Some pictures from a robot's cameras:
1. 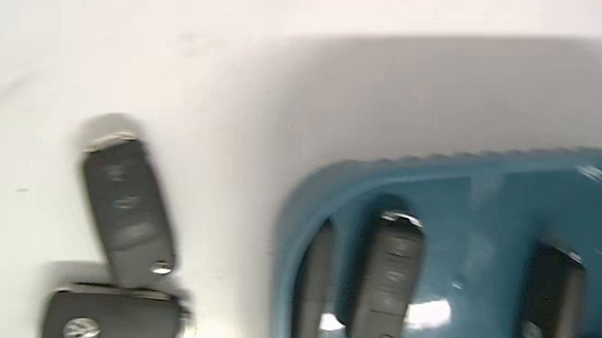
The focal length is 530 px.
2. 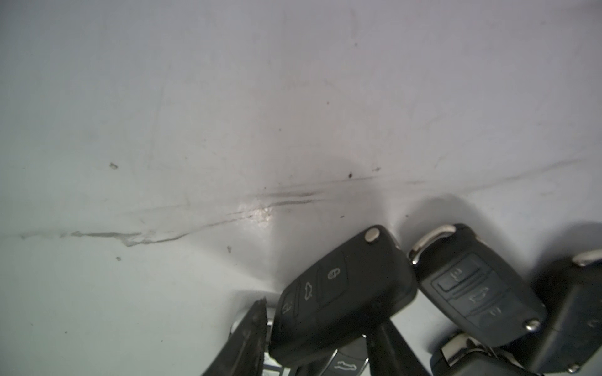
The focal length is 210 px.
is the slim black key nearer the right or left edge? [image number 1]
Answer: Left
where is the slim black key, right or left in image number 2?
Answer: Right
